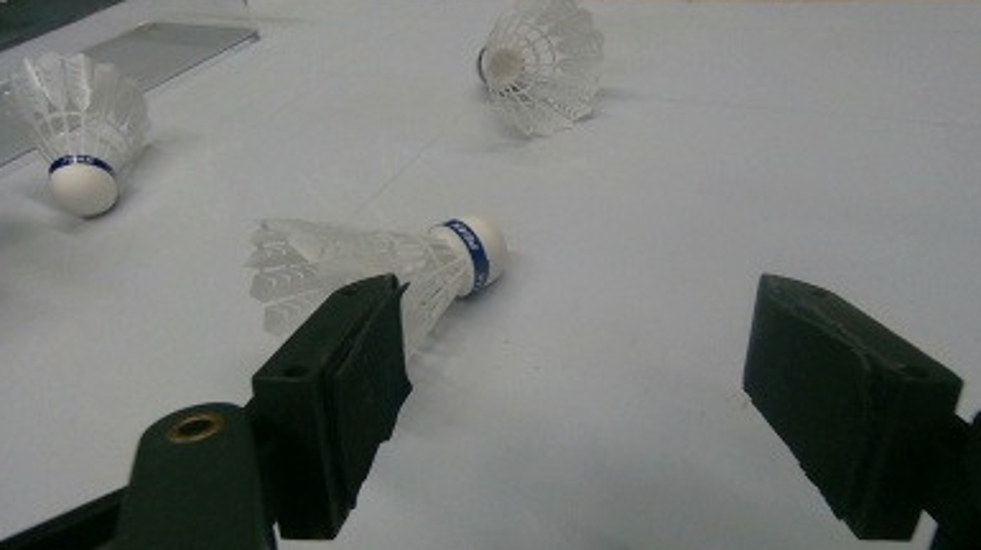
| the white shuttlecock at 80,103 size along longest axis (inches) | 3.0 |
| the white shuttlecock at 80,103 distance from lens (inches) | 10.8 |
